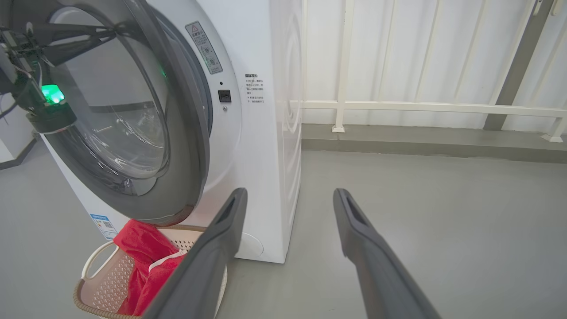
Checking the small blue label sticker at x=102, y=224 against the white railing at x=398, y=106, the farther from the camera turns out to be the white railing.
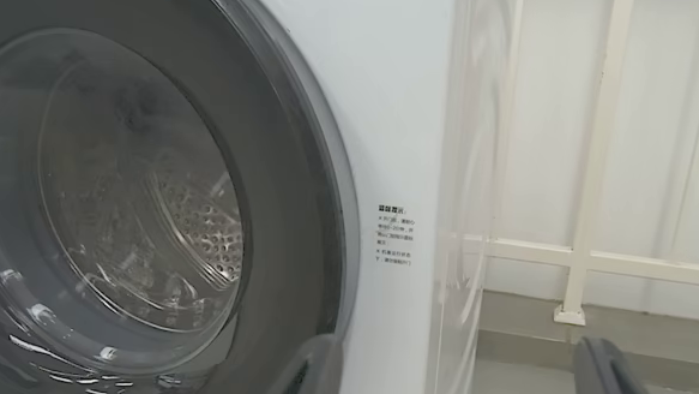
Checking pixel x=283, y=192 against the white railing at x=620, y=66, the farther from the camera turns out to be the white railing at x=620, y=66.
